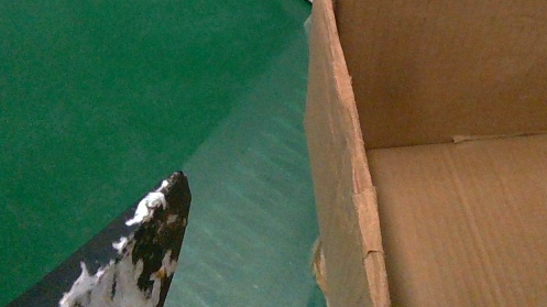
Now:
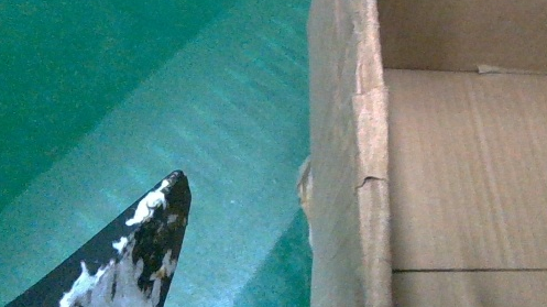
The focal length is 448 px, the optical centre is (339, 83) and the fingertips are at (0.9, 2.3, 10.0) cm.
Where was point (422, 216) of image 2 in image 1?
[422, 277]
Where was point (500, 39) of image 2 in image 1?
[466, 113]
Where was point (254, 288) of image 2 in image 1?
out of view
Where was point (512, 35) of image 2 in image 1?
[475, 109]
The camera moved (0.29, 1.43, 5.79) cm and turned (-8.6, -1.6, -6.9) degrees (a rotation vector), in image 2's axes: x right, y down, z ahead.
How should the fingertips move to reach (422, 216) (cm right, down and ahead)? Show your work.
Same point in image 1: (422, 277)
Lens distortion: small, but the parallax is too slight for a reliable depth
Depth by eye ≈ 28.6 cm
Right of the camera = (x - centre x) * depth / focal length = (422 - 339) * 28.6 / 448 = 5.3 cm
Down from the camera = (y - centre y) * depth / focal length = (216 - 83) * 28.6 / 448 = 8.5 cm
Offset = (right, down, depth) - fingertips = (5.3, 8.5, 28.6) - (0.9, 2.3, 10.0) = (4.4, 6.2, 18.6) cm
Between the fingers? no
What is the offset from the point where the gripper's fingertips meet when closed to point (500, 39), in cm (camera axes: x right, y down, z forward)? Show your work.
Same point in image 1: (466, 113)
Lens distortion: small
Without the rotation = (466, 113) rotated by (8.6, 1.6, 6.9) degrees = (479, 62)
Disparity in y = 62 - 39 = 23 px
Pixels from centre = 62 - 83 = -21 px
Depth = (focal length * move down - pixels from centre * move ahead) / disparity = (448 * 1.43 - (-21) * 5.79) / 23 = (640.64 - (-121.59)) / 23 = 762.23 / 23 = 33.1 cm
Right of the camera = (x - centre x) * depth / focal length = (500 - 339) * 33.1 / 448 = 11.9 cm
Down from the camera = (y - centre y) * depth / focal length = (39 - 83) * 33.1 / 448 = -3.3 cm
Offset = (right, down, depth) - fingertips = (11.9, -3.3, 33.1) - (0.9, 2.3, 10.0) = (11.0, -5.6, 23.1) cm
Between the fingers? no
